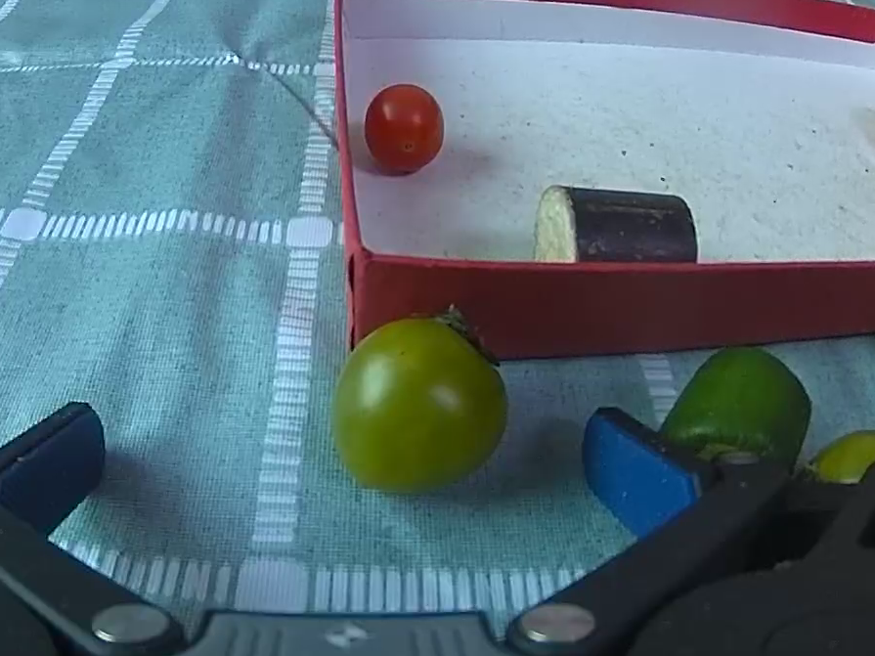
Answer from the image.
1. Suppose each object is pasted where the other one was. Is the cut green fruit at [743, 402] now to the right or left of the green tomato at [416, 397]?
Left.
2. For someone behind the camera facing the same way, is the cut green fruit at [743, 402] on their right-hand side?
Yes.
